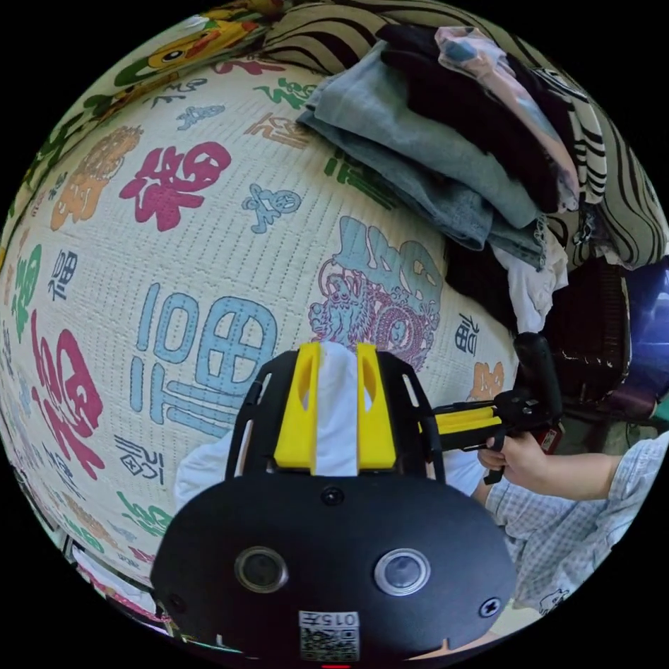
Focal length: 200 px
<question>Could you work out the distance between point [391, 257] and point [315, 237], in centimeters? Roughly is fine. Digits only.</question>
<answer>8</answer>
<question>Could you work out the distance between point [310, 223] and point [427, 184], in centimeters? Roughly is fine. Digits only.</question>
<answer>12</answer>
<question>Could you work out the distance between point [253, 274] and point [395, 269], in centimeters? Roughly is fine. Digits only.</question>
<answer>13</answer>
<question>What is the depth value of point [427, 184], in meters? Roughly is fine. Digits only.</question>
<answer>0.15</answer>
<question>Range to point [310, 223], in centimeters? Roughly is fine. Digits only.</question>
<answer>16</answer>
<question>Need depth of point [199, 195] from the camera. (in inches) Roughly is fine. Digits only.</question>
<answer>5</answer>
